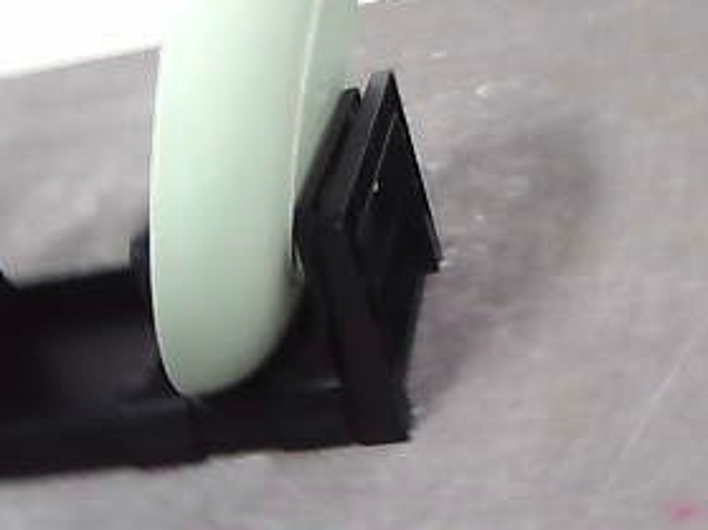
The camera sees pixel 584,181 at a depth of 0.470 meters.
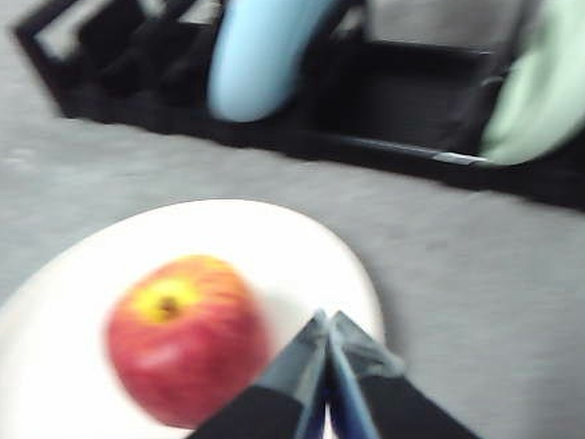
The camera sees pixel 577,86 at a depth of 0.232 meters.
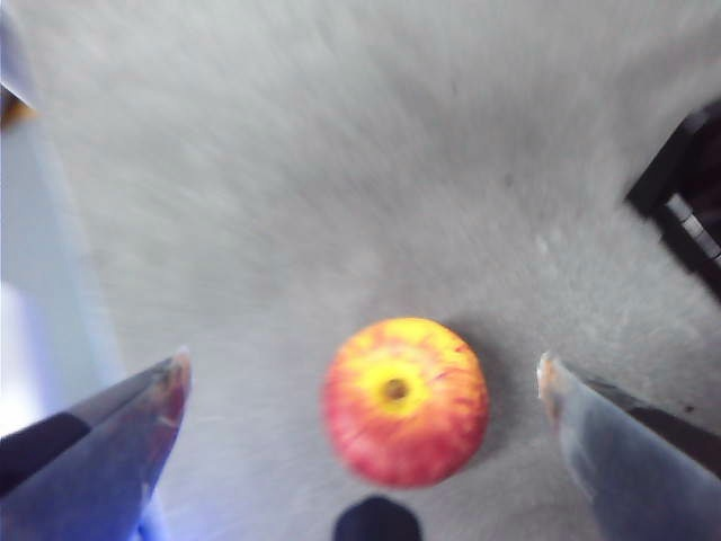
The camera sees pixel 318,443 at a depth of 0.250 meters.
